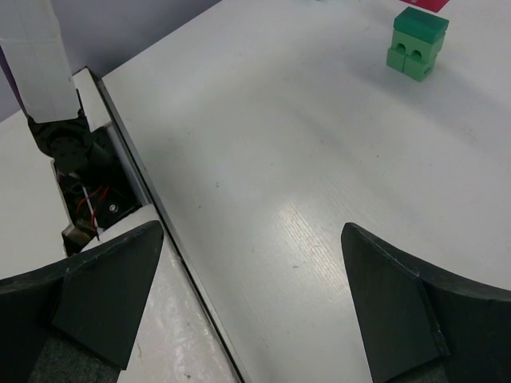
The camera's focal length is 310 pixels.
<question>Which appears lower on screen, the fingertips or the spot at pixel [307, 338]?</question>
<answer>the spot at pixel [307, 338]</answer>
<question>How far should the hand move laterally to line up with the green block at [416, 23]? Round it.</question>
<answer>8 inches to the right</answer>
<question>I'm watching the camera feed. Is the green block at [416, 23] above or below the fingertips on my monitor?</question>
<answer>above</answer>
